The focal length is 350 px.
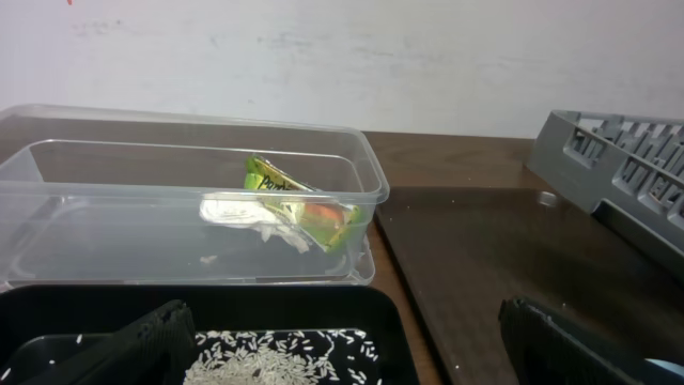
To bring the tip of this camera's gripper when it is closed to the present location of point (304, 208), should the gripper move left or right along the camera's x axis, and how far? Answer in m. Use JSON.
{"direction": "left", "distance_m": 0.030}

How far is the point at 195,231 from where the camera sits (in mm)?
264

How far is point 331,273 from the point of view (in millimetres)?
318

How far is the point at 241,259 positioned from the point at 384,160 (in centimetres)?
31.4

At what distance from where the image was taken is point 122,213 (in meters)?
0.24

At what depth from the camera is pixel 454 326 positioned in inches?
11.58

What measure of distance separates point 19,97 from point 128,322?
1.489ft

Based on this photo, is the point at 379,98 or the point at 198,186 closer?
the point at 198,186

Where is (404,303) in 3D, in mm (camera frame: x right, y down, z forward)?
(54, 98, 310)

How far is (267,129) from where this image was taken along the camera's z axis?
35.1cm

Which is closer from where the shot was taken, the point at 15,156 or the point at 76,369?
the point at 76,369

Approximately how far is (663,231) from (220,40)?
625 mm

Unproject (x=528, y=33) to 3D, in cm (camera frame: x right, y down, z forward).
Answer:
(32.5, -28.2, 60.8)

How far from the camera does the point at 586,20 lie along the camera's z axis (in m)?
0.62

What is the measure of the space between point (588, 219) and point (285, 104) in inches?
19.08

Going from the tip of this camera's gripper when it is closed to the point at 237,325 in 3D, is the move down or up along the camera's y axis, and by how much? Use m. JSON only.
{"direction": "down", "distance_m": 0.066}

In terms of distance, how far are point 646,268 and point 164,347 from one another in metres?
0.51

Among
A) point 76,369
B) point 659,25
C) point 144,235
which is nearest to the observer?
point 76,369

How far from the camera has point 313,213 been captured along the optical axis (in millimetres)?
274

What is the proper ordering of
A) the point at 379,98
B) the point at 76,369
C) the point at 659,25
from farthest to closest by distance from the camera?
the point at 659,25 > the point at 379,98 > the point at 76,369

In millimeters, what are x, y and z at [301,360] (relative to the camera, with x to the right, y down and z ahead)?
(-31, 121, 249)

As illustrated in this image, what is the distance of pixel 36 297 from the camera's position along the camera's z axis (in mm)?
227

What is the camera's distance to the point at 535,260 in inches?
15.17

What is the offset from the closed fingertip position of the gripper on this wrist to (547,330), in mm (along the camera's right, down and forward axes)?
(44, -5, -23)

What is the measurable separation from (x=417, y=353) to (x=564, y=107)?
2.188ft

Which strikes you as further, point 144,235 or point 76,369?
point 144,235

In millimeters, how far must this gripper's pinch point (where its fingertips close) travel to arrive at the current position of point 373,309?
183
